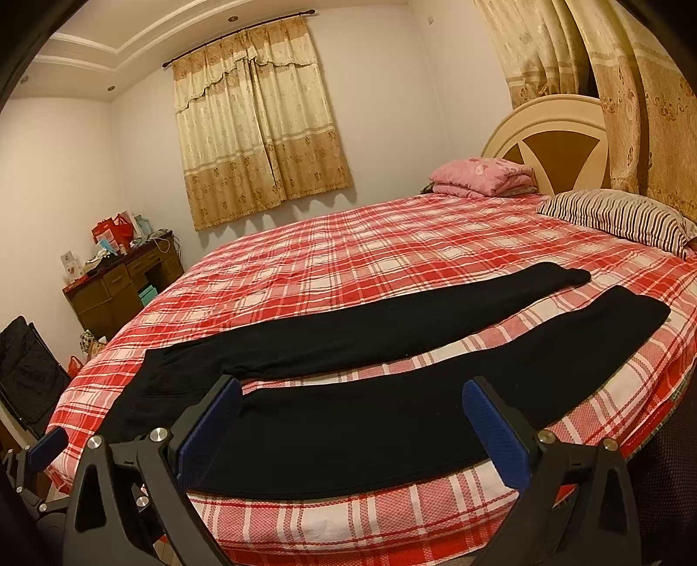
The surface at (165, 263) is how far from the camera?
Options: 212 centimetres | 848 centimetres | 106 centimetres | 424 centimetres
212 centimetres
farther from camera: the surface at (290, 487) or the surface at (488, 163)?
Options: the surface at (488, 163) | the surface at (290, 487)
the surface at (488, 163)
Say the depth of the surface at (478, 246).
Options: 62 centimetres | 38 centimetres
62 centimetres
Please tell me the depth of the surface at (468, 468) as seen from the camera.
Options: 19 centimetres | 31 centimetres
19 centimetres
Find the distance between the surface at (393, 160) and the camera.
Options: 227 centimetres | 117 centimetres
227 centimetres
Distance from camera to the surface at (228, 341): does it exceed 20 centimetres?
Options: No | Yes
Yes
